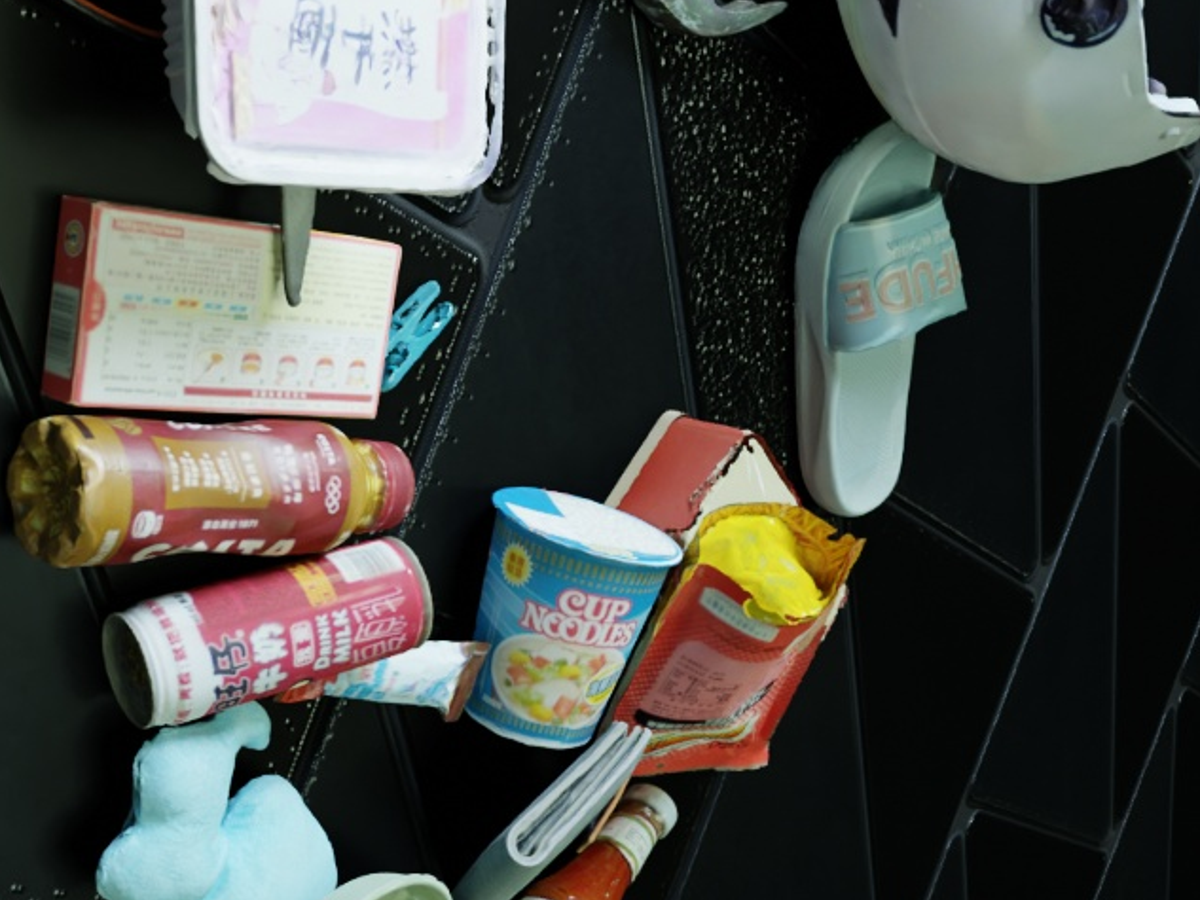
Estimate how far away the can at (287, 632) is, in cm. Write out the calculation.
Opposite edges: (108, 680), (427, 584)
True size ≈ 14.2 cm
Size in the image = √((427 − 108)² + (680 − 584)²) = 333 px
Focal length ≈ 1740 px
Depth = focal length × true size ÷ size in the image = 1740 × 14.2 ÷ 333 = 74.2 cm
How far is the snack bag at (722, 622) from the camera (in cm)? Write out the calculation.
Opposite edges: (790, 505), (665, 774)
True size ≈ 16.0 cm
Size in the image = √((790 − 665)² + (774 − 505)²) = 297 px
Depth = focal length × true size ÷ size in the image = 1740 × 16.0 ÷ 297 = 93.7 cm
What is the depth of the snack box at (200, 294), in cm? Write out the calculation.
Opposite edges: (50, 299), (388, 346)
True size ≈ 13.9 cm
Size in the image = √((388 − 50)² + (346 − 299)²) = 341 px
Depth = focal length × true size ÷ size in the image = 1740 × 13.9 ÷ 341 = 70.9 cm
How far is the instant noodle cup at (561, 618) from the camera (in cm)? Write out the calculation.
Opposite edges: (595, 501), (538, 748)
True size ≈ 12.7 cm
Size in the image = √((595 − 538)² + (748 − 501)²) = 253 px
Depth = focal length × true size ÷ size in the image = 1740 × 12.7 ÷ 253 = 87.3 cm
